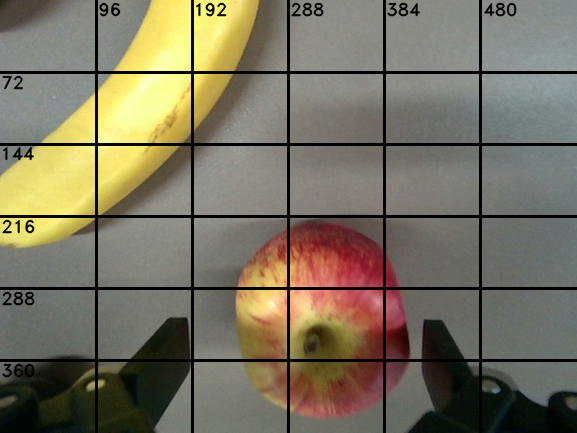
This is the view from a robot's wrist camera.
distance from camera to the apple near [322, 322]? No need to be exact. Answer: Approx. 140 mm.
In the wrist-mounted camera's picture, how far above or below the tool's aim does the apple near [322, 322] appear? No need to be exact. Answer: Up 18 mm.
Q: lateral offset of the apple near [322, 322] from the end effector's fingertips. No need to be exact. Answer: Right 8 mm.
